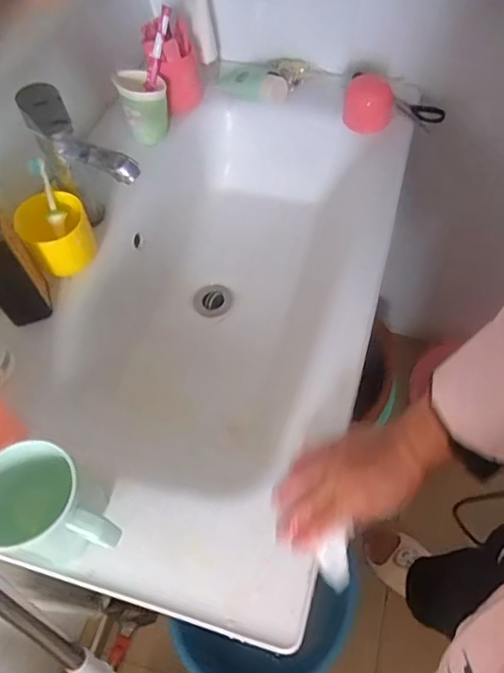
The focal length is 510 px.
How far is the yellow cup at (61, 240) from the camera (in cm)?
62.5
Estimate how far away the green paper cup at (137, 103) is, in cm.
77.9
